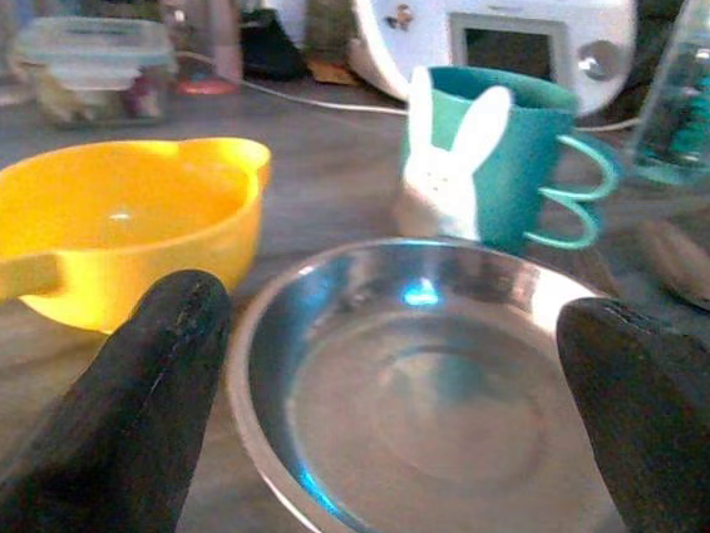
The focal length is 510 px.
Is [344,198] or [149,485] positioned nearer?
[149,485]

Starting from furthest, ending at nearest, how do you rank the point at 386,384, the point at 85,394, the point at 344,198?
the point at 344,198 > the point at 386,384 > the point at 85,394

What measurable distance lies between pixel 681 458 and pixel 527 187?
0.604ft

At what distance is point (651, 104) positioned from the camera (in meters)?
0.416

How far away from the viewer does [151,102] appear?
415 mm

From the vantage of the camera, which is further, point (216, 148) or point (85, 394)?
point (216, 148)

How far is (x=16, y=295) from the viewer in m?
0.159

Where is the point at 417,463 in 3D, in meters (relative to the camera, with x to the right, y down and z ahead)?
(0.021, 0.065, 0.167)

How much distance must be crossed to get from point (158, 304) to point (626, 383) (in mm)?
74

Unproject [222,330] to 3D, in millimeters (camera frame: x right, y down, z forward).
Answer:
(-24, 12, 94)

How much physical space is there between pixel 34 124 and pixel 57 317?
28.5cm

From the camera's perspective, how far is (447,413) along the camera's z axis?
0.188 m

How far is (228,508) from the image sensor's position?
5.96 inches

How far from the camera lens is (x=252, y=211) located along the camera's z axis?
19.9 cm

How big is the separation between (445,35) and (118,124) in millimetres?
298

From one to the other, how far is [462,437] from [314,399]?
55 mm

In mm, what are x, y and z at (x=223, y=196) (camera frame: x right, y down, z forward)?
(-63, -33, 245)

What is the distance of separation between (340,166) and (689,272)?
23.5cm

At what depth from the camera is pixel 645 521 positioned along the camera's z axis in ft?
0.236

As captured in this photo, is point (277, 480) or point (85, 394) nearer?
point (85, 394)

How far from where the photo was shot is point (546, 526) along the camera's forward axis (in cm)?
15.3

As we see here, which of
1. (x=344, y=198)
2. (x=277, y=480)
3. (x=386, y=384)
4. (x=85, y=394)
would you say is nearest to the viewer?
(x=85, y=394)

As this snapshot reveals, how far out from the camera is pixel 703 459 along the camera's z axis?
0.061 meters
